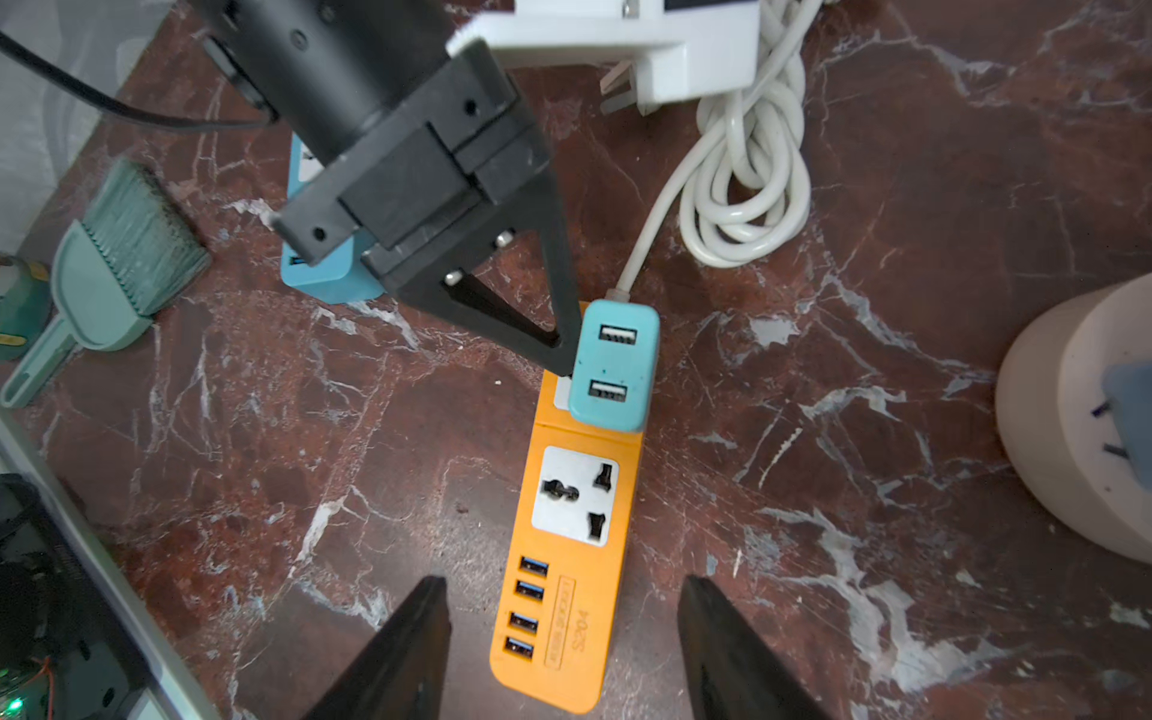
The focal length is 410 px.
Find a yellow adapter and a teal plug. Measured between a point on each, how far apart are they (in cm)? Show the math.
Yellow adapter: at (570, 533), depth ≈ 17.3 cm
Teal plug: at (614, 373), depth ≈ 13.4 cm
Offset in the image plane ≈ 6.6 cm
Depth offset = 17.3 - 13.4 = 3.9 cm
Distance = √(offset in the image plane² + depth offset²) = √(6.6² + 3.9²) = 7.7 cm
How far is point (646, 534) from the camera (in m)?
0.195
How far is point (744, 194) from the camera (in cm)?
21.0
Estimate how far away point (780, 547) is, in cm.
18.1
